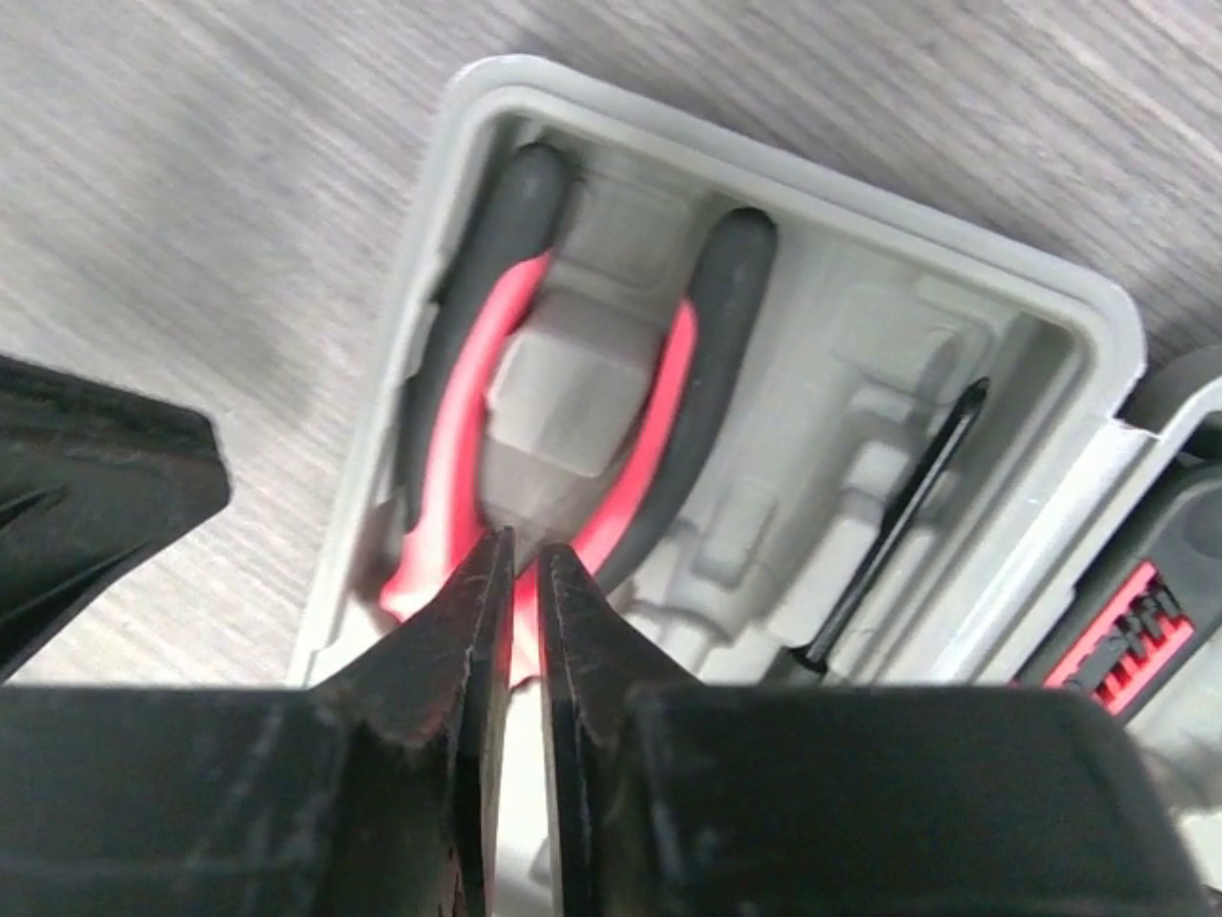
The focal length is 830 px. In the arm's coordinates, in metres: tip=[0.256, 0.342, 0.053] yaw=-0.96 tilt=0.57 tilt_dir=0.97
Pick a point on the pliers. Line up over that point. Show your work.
Pliers: pixel (503, 258)
Going straight down, the gripper lands at: (563, 480)
Offset right in the image ≈ -0.006 m
Offset up in the image ≈ 0.051 m
Image right, in the arm's axes = (cos(yaw), sin(yaw)) = (cos(-0.96), sin(-0.96)) = (0.574, -0.819)
Image up, in the arm's axes = (-sin(yaw), cos(yaw)) = (0.819, 0.574)
Move = offset right · image right + offset up · image up = -0.006 · (0.574, -0.819) + 0.051 · (0.819, 0.574) = (0.038, 0.034) m
New position = tip + move = (0.256, 0.342) + (0.038, 0.034) = (0.294, 0.376) m
Distance to move = √(0.038² + 0.034²) = 0.051 m
Lined up before moving (within 0.02 m)? 0.051 ≥ 0.02, so no
